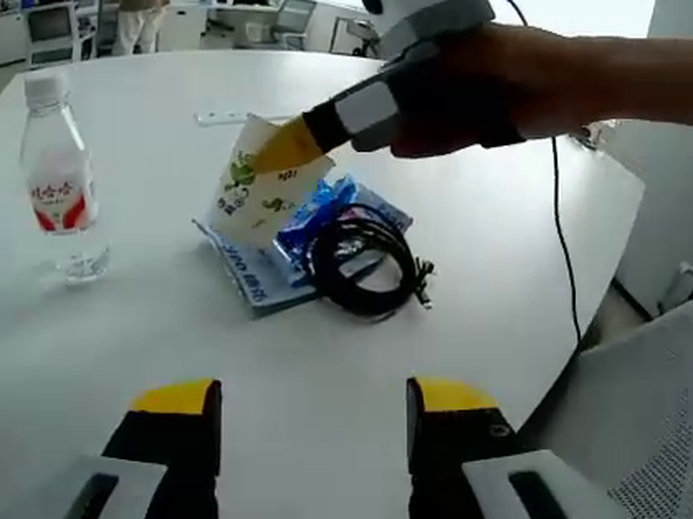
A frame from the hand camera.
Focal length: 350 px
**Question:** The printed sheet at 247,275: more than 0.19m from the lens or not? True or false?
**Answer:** true

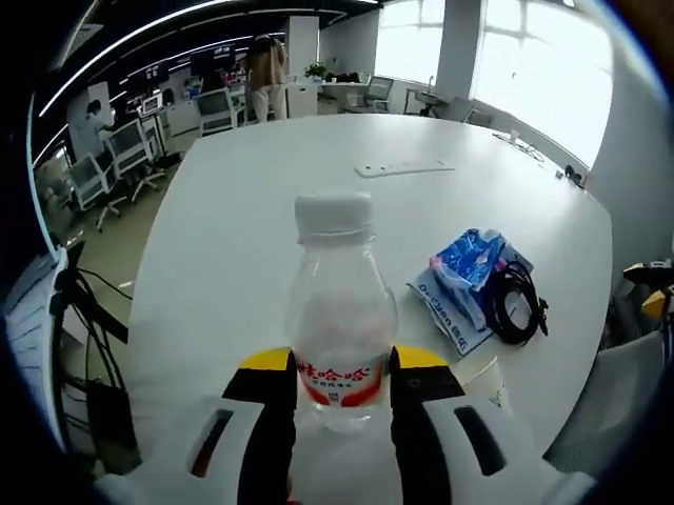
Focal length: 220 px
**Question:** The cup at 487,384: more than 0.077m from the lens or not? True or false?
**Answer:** true

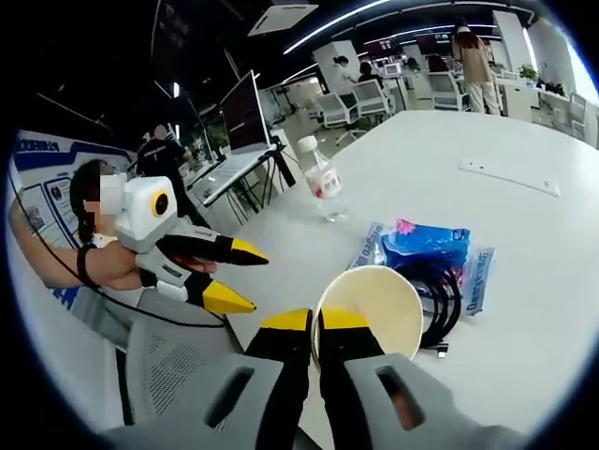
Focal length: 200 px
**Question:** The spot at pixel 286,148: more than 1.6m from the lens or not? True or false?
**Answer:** true

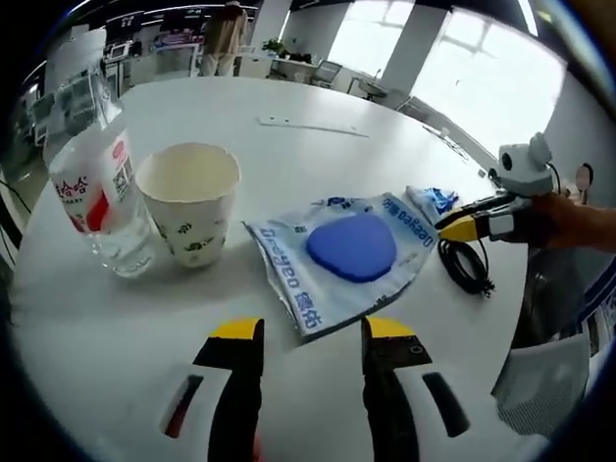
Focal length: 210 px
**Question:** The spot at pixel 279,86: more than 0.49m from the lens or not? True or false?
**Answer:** true

